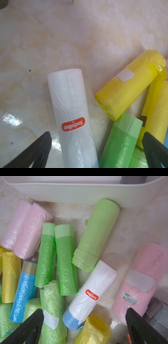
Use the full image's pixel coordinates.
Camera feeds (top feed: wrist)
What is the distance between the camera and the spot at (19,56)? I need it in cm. Around 14.0 centimetres.
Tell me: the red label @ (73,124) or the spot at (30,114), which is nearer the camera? The red label @ (73,124) is in front.
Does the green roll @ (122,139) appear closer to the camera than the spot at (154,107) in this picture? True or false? true
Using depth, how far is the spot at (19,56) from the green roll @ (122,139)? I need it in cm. 18.2 centimetres
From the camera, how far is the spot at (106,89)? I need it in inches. It's roughly 5.4 inches from the lens.
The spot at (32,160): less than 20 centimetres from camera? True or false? true
